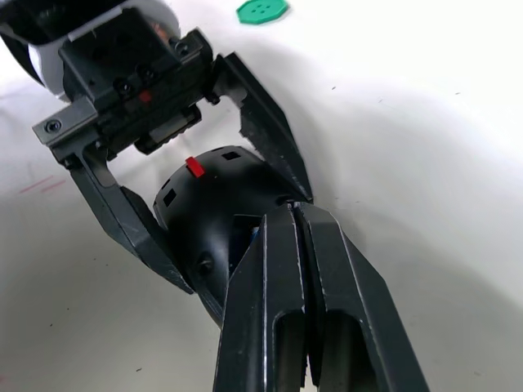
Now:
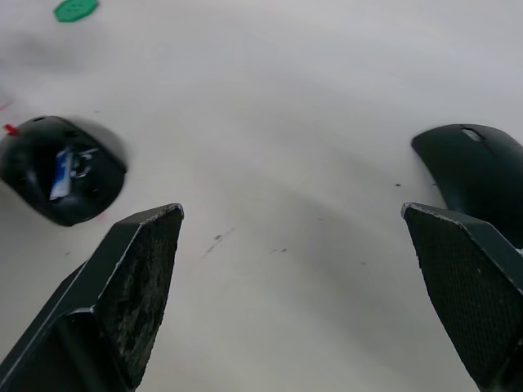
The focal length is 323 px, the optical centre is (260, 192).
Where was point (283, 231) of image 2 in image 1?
out of view
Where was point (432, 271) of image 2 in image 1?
on the gripper
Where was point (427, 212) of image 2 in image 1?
on the gripper
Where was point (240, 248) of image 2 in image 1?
out of view
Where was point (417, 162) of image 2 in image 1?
out of view
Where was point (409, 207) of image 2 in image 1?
on the gripper
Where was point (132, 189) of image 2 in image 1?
hidden
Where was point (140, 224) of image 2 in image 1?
on the gripper
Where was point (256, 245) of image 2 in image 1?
out of view
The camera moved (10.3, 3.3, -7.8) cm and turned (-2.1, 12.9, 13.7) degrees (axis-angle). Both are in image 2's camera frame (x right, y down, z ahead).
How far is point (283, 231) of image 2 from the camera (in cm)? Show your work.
Same point in image 1: out of view, so can't triangulate
Depth ≈ 18.3 cm
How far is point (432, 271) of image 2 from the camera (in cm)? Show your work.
Same point in image 1: it moves with the camera, so can't triangulate
Depth ≈ 8.3 cm
